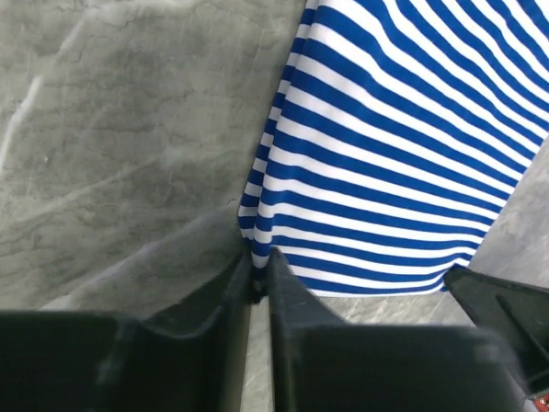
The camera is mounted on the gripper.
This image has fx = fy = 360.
Q: Camera distance of the point at (389, 263) in m?
A: around 0.200 metres
Q: The point at (223, 159) is less than 0.08 metres from camera, true?
A: no
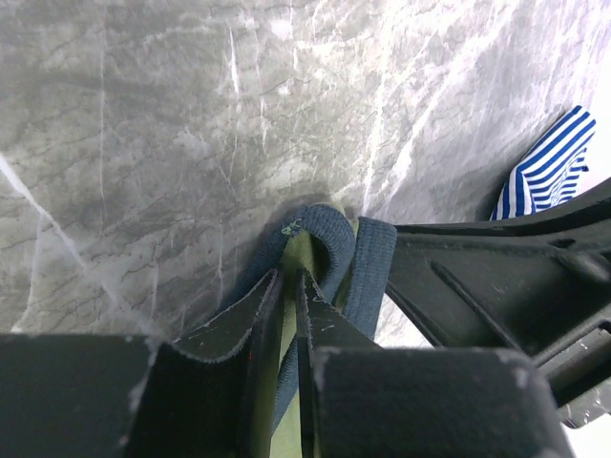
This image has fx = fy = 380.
Q: Camera distance of the point at (126, 113) in m?
A: around 0.096 metres
Q: The point at (282, 274) is less than 0.075 metres from camera, true?
A: no
